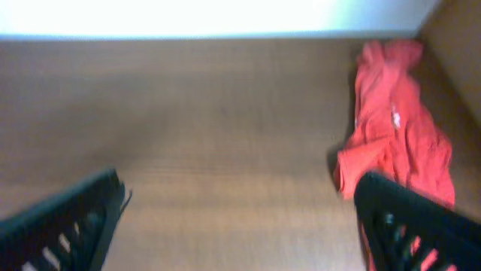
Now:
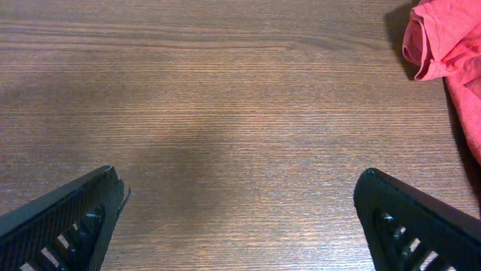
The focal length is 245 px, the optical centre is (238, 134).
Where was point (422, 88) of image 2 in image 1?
[344, 201]
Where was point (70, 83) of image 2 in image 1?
[160, 199]
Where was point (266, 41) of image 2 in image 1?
[260, 172]
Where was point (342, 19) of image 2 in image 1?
[303, 157]
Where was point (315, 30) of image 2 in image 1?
[287, 165]
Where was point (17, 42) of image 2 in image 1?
[134, 174]
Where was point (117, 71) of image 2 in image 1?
[183, 192]
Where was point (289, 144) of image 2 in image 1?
[269, 235]
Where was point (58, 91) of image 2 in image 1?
[155, 203]
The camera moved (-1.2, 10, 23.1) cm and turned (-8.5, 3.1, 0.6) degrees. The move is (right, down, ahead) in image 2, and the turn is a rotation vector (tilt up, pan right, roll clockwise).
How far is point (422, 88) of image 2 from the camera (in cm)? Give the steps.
In image 1: (344, 201)
Lens distortion: small
Without the rotation = (344, 201) rotated by (8.5, -3.1, -0.6) degrees = (326, 161)
Shift in x = 326 − 422 = -96 px
Pixels from centre = 326 − 238 = 88 px
Depth = (focal length × move right − pixels from centre × move ahead) ÷ shift = (245 × (-1.2) − 88 × 23.1) ÷ (-96) = (-294 − 2032.8) ÷ (-96) = -2326.8 ÷ (-96) = 24.2 cm
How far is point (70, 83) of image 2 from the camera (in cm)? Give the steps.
In image 1: (160, 199)
Lens distortion: small
Without the rotation = (160, 199) rotated by (8.5, -3.1, -0.6) degrees = (148, 163)
Shift in y = 163 − 83 = 80 px
Pixels from centre = 163 − 134 = 29 px
Depth = (focal length × move down − pixels from centre × move ahead) ÷ shift = (245 × 10 − 29 × 23.1) ÷ 80 = (2450 − 669.9) ÷ 80 = 1780.1 ÷ 80 = 22.3 cm
